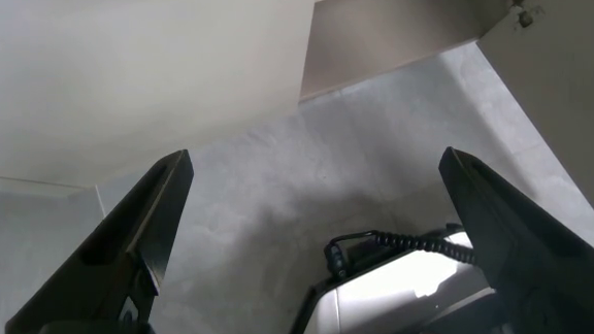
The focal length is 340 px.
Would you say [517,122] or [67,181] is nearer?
[67,181]

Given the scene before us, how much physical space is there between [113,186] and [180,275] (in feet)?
0.71

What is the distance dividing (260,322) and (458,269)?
386 millimetres

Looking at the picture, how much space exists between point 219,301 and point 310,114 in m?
0.42

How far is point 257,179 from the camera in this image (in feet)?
2.25

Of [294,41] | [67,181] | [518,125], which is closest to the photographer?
[294,41]

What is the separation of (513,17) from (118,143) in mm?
663

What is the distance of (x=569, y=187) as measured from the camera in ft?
2.43

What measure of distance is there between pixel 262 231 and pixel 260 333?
198 millimetres

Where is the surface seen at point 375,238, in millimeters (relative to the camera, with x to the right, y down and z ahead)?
(111, 102, 474)

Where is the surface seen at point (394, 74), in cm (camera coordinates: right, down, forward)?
(21.5, -20.3, 75.2)

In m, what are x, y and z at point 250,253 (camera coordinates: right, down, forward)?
(-0.093, 0.172, 0.666)

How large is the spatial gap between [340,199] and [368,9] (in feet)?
1.25

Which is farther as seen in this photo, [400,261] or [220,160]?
[220,160]

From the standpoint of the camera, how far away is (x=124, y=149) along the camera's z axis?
1.674 feet

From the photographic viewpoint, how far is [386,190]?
70.9 cm

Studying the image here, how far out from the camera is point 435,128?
0.74 meters

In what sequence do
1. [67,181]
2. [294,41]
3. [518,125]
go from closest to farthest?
[294,41] → [67,181] → [518,125]

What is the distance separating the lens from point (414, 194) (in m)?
0.71

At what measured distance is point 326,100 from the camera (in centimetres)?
72.1

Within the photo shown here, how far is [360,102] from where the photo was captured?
729 mm

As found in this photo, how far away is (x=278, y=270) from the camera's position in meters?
0.67

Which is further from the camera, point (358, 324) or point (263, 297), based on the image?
point (263, 297)
